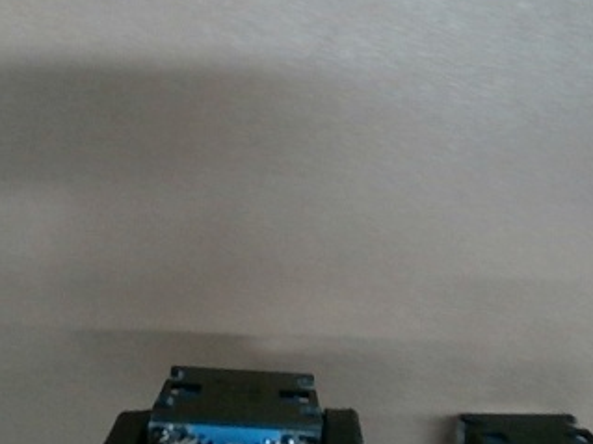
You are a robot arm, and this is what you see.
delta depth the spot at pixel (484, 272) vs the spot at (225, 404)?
Around 3.4 cm
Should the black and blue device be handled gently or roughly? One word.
Gently
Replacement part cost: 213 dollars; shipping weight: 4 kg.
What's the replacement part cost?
The replacement part costs 213 dollars.
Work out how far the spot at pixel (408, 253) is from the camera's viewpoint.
Around 18.3 cm
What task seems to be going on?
No clear task is visible, as the view is mostly a plain greyish surface with nothing being held.
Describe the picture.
A plain, softly shadowed grey-beige surface fills most of the view, with a black and blue mechanical part at the bottom and another dark part at the lower right.
